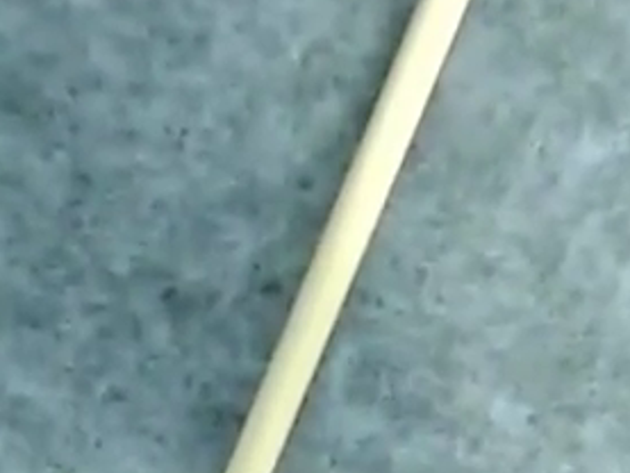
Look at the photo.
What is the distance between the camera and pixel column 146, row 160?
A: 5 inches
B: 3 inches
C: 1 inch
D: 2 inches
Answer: A
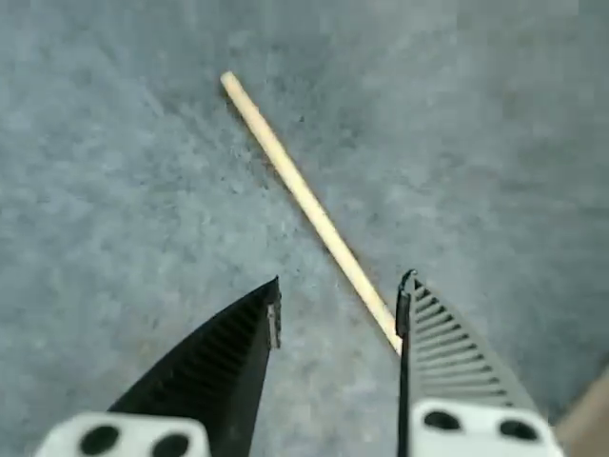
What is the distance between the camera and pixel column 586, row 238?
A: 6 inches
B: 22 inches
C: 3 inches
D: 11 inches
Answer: A
